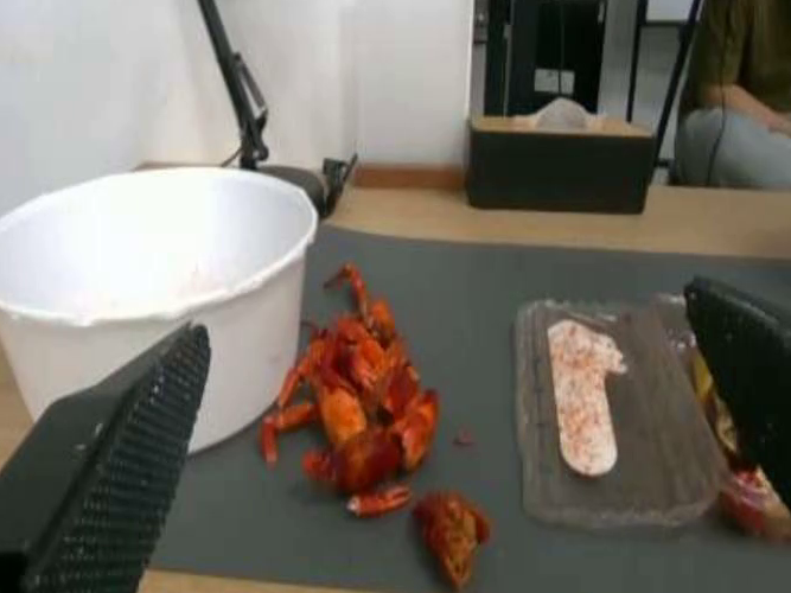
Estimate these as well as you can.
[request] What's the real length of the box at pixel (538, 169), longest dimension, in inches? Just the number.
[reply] 9
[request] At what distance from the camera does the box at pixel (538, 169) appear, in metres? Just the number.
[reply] 0.73
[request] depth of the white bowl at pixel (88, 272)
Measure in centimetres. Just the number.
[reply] 46
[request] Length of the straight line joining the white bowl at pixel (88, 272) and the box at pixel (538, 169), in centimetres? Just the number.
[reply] 51
